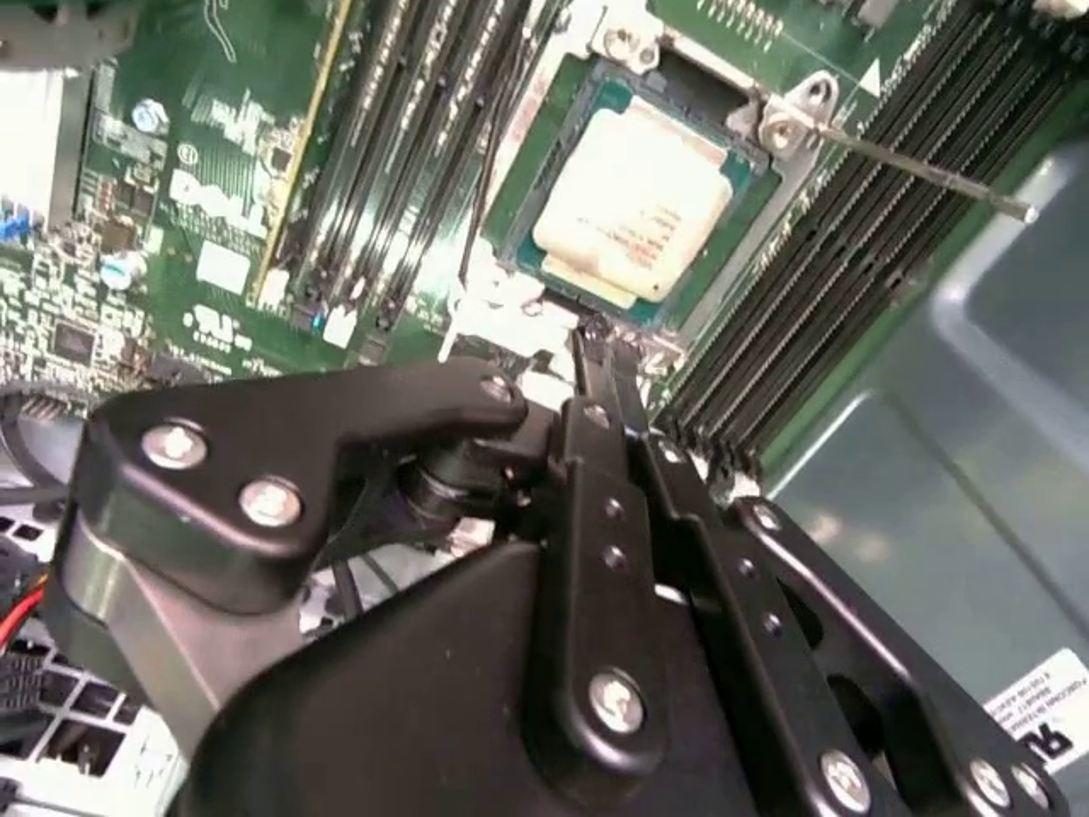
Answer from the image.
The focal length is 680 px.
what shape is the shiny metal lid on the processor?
roughly square, with notched corners
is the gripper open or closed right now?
The gripper is closed, or very nearly so, with its fingertips close together.
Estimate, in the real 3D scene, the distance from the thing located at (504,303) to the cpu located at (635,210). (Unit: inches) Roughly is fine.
~2 inches
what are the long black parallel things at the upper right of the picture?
They're memory slots on the circuit board.
